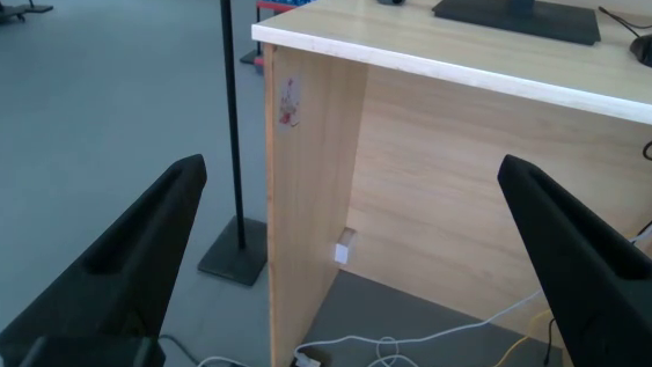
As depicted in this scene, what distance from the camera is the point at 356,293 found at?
120.5 centimetres

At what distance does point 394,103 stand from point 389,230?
398 mm

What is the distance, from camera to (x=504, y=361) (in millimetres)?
1056

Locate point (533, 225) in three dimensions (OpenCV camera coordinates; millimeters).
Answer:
(61, 12, 110)

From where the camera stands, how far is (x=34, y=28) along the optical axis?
2997 millimetres

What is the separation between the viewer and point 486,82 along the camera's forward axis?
37.6 centimetres

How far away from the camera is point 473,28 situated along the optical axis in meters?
0.52

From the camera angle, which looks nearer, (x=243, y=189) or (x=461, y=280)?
(x=461, y=280)

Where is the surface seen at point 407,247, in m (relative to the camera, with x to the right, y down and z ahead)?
(0.240, 0.192, 1.117)

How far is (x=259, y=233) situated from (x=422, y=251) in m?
0.63

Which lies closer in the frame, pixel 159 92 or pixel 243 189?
pixel 243 189

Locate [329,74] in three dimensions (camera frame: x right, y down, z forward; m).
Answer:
(0.005, -0.194, 0.668)

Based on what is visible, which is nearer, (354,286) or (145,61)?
(354,286)

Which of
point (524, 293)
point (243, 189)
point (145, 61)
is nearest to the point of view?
point (524, 293)

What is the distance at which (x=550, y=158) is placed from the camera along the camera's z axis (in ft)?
2.70

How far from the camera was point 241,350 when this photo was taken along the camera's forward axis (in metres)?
1.10

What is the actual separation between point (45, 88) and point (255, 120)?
53.91 inches

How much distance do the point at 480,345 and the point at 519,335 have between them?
128 millimetres

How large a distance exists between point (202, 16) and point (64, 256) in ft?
8.37

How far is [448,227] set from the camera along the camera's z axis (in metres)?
1.02

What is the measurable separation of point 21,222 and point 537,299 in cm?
186.0

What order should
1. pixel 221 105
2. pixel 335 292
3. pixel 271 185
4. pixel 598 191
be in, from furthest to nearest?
pixel 221 105
pixel 335 292
pixel 598 191
pixel 271 185

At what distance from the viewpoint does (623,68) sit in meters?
0.42
